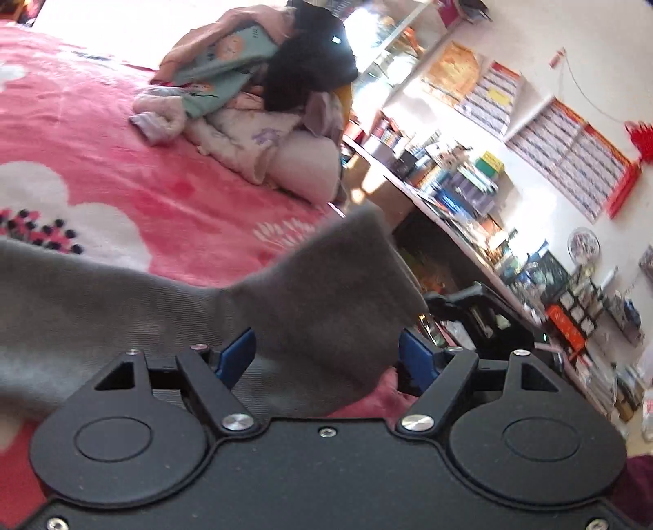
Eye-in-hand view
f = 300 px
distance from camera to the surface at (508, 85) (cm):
132
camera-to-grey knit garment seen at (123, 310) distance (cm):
15
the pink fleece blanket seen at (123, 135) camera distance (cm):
29
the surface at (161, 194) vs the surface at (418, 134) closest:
surface at (161, 194)
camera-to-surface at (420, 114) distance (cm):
165
